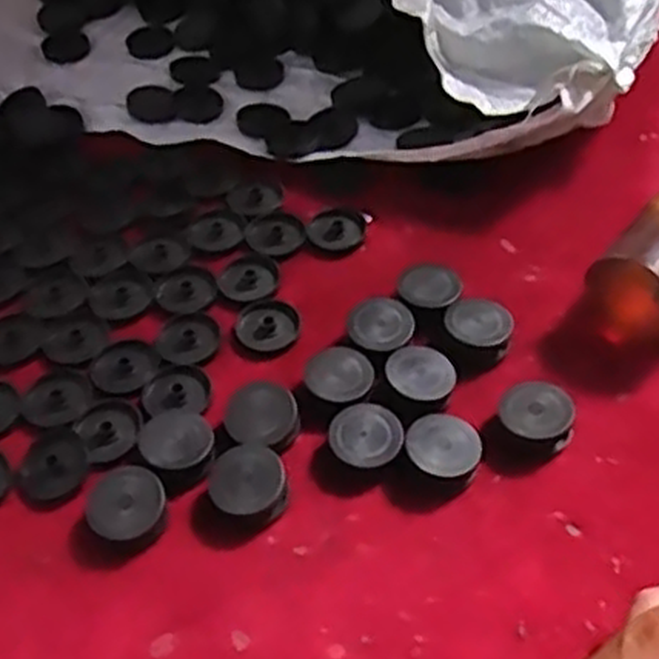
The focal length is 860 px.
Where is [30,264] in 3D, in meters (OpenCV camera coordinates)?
(-0.165, -0.036, 0.478)

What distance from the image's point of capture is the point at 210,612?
1.165 ft

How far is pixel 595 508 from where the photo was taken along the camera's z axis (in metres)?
0.375

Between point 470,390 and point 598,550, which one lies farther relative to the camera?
point 470,390

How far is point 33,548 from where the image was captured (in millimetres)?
375

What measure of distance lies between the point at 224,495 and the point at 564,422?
5.95 inches

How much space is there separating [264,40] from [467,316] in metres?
0.274

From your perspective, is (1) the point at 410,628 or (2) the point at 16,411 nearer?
(1) the point at 410,628

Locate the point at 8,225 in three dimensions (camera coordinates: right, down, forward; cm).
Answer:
(-18.5, -6.0, 49.9)

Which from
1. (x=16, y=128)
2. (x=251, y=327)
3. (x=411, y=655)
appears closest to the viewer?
(x=411, y=655)

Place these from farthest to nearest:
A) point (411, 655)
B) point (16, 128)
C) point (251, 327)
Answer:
point (16, 128)
point (251, 327)
point (411, 655)

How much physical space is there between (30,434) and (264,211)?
0.177 meters

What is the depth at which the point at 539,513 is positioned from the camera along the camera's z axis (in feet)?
1.230

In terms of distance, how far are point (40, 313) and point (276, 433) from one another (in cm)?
15.4

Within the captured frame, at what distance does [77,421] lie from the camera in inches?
16.16

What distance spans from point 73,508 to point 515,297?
0.241 meters

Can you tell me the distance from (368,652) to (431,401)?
0.113m

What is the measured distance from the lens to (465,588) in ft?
1.156

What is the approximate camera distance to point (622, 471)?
38.6cm

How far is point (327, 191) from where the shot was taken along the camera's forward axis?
495 mm

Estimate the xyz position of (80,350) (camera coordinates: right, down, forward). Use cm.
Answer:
(-12.7, 1.1, 44.1)

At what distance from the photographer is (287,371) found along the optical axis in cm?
43.1

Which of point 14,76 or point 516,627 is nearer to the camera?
point 516,627
